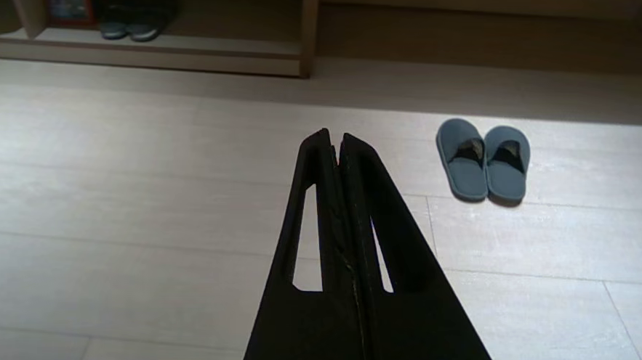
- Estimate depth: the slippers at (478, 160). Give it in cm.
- 112.9 centimetres
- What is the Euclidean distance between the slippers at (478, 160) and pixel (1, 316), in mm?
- 1020 millimetres
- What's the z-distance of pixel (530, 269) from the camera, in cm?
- 93.7 centimetres
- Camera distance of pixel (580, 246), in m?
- 0.984 metres
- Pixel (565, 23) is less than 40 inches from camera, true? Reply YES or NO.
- NO
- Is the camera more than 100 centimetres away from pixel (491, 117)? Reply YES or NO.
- YES
